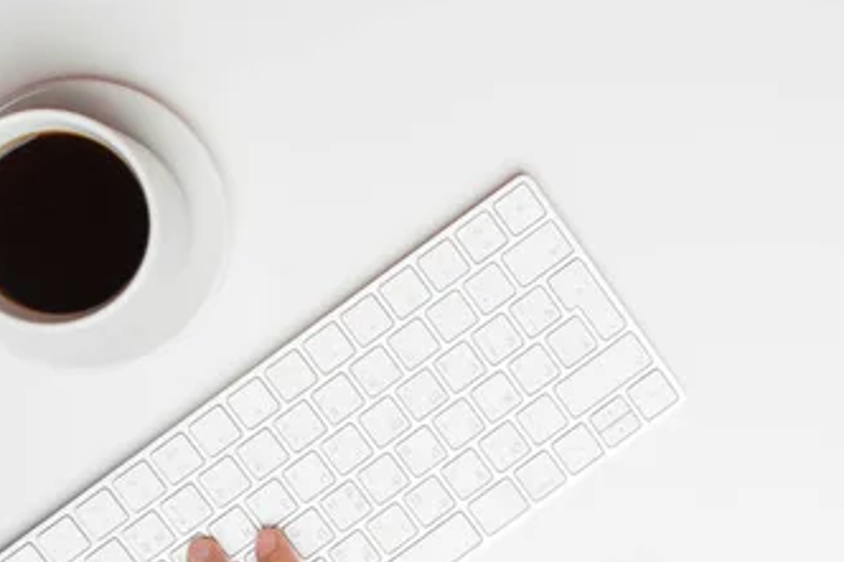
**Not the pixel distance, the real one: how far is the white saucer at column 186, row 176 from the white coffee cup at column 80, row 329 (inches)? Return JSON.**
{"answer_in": 3.1}

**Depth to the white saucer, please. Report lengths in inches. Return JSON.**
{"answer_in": 24.4}

